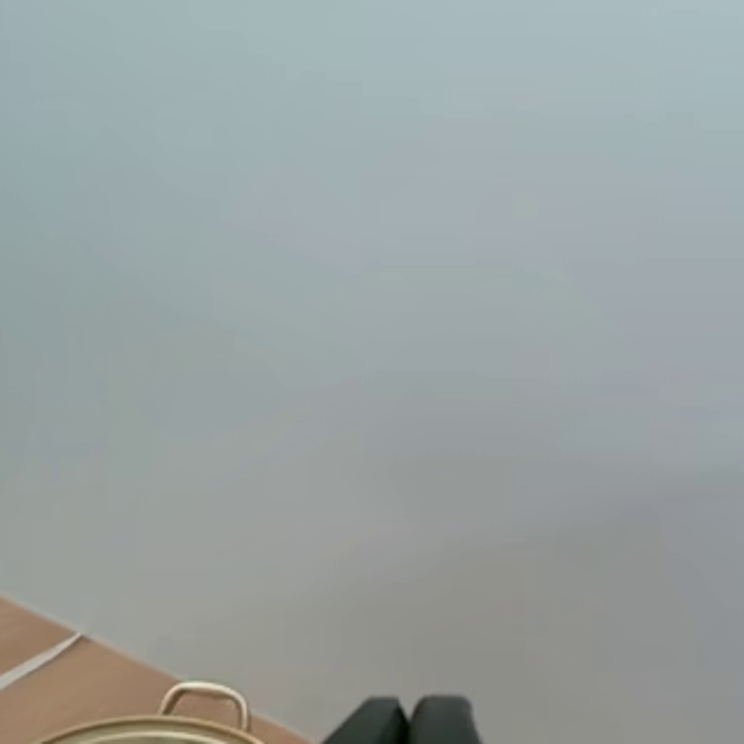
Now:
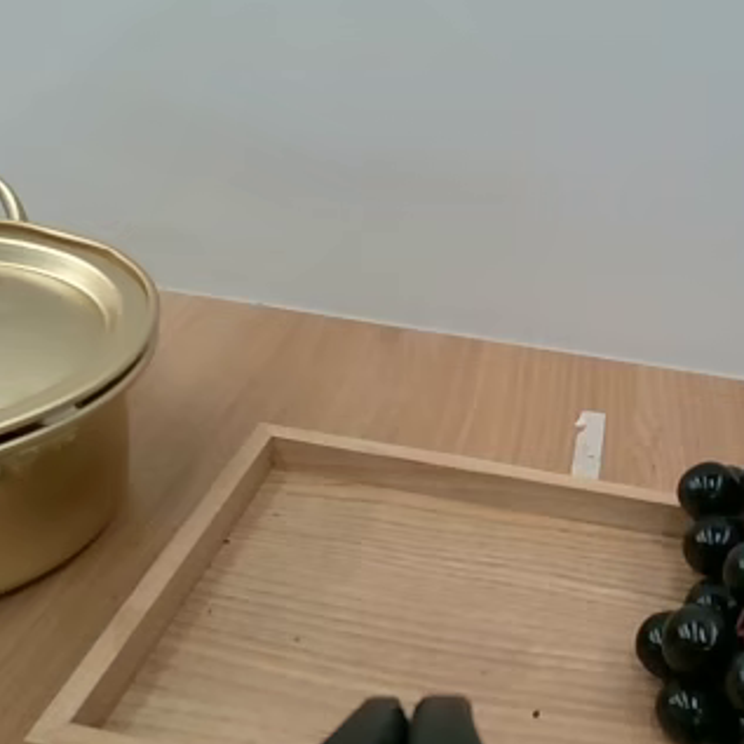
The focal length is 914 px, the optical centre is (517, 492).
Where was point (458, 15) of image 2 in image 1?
[576, 639]
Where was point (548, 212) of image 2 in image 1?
out of view
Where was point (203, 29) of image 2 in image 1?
[400, 599]
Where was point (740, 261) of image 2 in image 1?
out of view
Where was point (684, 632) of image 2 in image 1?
out of view
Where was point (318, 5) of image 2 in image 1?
[482, 608]
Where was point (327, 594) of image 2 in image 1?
out of view
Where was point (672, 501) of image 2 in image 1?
out of view
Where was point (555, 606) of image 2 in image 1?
out of view
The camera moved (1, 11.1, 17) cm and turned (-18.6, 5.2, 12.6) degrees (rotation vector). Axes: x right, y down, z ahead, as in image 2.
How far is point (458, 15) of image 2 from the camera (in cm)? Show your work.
In image 1: (576, 639)
Lens distortion: small
Without the rotation = (576, 639) rotated by (18.6, -5.2, -12.6) degrees = (491, 335)
Disparity in y = 335 - 15 = 320 px
Pixels from centre = 335 - 492 = -157 px
Depth = (focal length · move down - pixels from centre · move ahead) / disparity = (914 · 11.1 - (-157) · 17) / 320 = (10145.4 - (-2669)) / 320 = 12814.4 / 320 = 40.0 cm
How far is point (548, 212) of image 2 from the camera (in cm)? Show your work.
In image 1: out of view, so can't triangulate
Depth by eye ≈ 44.2 cm
